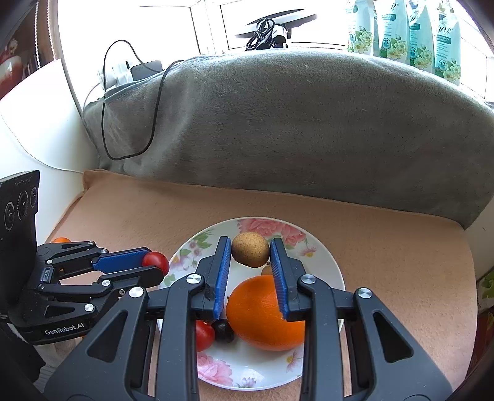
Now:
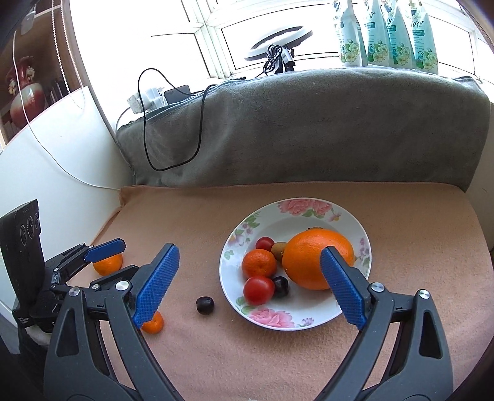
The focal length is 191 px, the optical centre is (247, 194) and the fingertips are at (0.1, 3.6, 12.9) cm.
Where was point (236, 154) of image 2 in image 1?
[194, 150]
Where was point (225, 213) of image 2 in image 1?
[179, 218]
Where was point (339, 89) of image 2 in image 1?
[342, 80]
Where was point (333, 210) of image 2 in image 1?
[307, 242]
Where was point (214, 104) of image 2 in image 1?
[174, 84]
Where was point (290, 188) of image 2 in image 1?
[260, 199]
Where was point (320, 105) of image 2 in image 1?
[311, 98]
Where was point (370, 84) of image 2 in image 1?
[388, 81]
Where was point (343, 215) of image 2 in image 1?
[319, 251]
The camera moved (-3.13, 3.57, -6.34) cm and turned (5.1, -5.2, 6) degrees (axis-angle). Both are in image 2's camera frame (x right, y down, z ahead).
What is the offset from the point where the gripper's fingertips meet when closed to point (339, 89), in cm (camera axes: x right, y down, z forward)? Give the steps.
Same point in image 1: (342, 80)
Lens distortion: too large to triangulate
Estimated depth ≈ 19.1 cm
Right of the camera ≈ 11.3 cm
Down from the camera ≈ -13.0 cm
From the fingertips = (right, down, depth) − fingertips = (11.3, -13.0, 19.1) − (0.1, 3.6, 12.9) = (11.2, -16.6, 6.2) cm
Is that point where the fingertips would close? no
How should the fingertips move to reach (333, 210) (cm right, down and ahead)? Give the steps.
Same point in image 1: (307, 242)
Lens distortion: small
With the camera's turn undone = (307, 242) rotated by (-5.1, 5.2, -6) degrees = (334, 255)
Shift in y = 255 − 210 = 45 px
Pixels from centre = 255 − 194 = 61 px
Depth = (focal length × move down − pixels from centre × move ahead) ÷ shift = (191 × 3.57 − 61 × (-6.34)) ÷ 45 = (681.87 − (-386.74)) ÷ 45 = 1068.61 ÷ 45 = 23.7 cm
Right of the camera ≈ 11.5 cm
Down from the camera ≈ 2.2 cm
From the fingertips = (right, down, depth) − fingertips = (11.5, 2.2, 23.7) − (0.1, 3.6, 12.9) = (11.4, -1.4, 10.8) cm
Is that point where the fingertips would close? no
